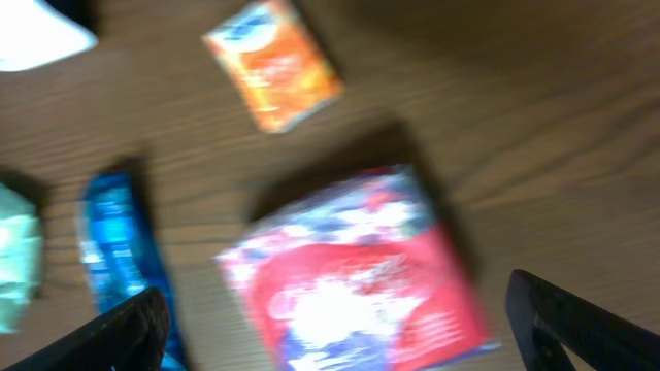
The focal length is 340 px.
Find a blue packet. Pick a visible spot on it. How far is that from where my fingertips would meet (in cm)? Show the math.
Where the fingertips would meet: pixel (326, 306), depth ≈ 9.5 cm
Blue packet: pixel (120, 257), depth ≈ 24.2 cm
Ahead = object depth - fingertip depth = 24.2 - 9.5 = 14.7 cm
Right of the fingertips ≈ -15.1 cm
Down from the fingertips ≈ 1.9 cm
Distance = sqrt(ahead^2 + right^2 + down^2) = sqrt(14.7^2 + (-15.1)^2 + 1.9^2) = 21.2 cm
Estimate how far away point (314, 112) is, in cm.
24.2
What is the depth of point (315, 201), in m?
0.193
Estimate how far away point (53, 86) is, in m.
0.264
